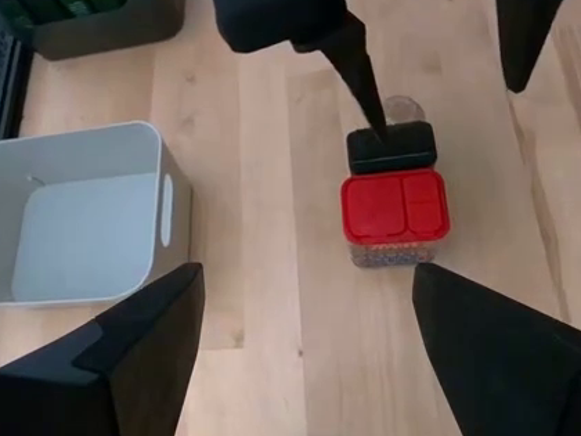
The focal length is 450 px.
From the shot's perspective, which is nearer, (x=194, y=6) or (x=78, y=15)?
(x=78, y=15)

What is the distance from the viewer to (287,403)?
338 millimetres

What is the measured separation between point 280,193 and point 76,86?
10.61 inches

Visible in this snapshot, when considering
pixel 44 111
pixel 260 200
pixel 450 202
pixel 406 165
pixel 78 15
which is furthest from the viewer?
pixel 44 111

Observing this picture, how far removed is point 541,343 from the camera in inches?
2.68

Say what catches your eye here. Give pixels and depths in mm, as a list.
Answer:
- white bin [50,220]: 424 mm

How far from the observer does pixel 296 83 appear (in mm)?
426

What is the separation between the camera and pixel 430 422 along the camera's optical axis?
31.8 cm

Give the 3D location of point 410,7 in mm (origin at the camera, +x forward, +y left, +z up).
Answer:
(430, -114, 202)

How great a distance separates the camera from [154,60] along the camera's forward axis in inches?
18.41

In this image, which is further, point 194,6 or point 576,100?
point 194,6

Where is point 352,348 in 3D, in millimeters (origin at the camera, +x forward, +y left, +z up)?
(342, -46, -98)

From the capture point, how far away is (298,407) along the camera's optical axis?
1.102 ft

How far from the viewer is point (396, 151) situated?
299 millimetres

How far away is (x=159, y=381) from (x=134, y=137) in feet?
1.051

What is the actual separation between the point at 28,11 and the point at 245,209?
30.7 centimetres

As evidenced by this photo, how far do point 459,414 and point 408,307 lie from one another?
10.30 inches

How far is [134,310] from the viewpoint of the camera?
0.077 meters
